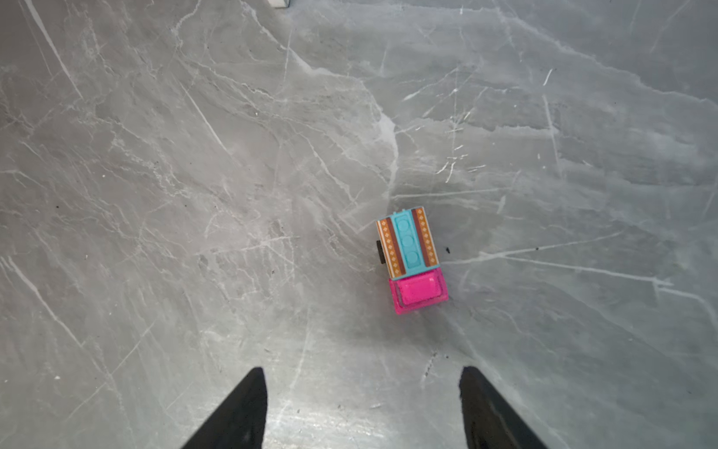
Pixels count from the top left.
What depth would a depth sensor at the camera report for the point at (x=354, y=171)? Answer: 0.186 m.
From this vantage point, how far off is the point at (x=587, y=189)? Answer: 0.168 m.
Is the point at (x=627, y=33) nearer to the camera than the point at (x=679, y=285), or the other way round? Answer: The point at (x=679, y=285).
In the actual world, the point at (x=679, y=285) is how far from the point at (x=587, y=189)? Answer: 0.064 m.
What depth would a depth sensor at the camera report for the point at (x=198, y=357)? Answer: 0.180 m.
